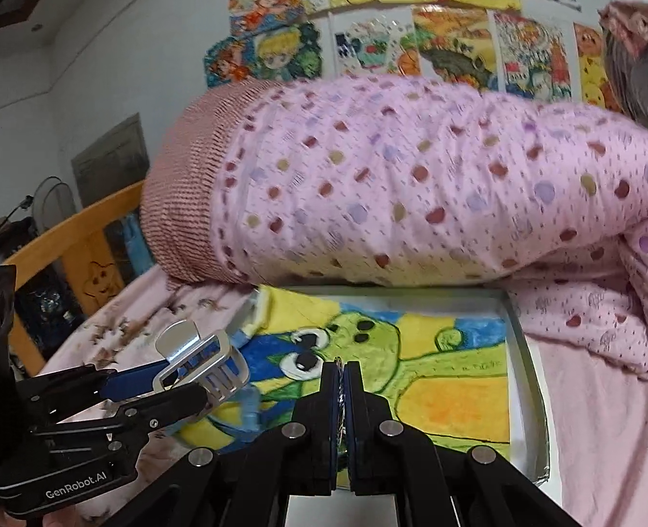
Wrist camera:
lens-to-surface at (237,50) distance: 0.910 m.
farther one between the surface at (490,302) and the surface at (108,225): The surface at (108,225).
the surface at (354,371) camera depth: 0.108 m.
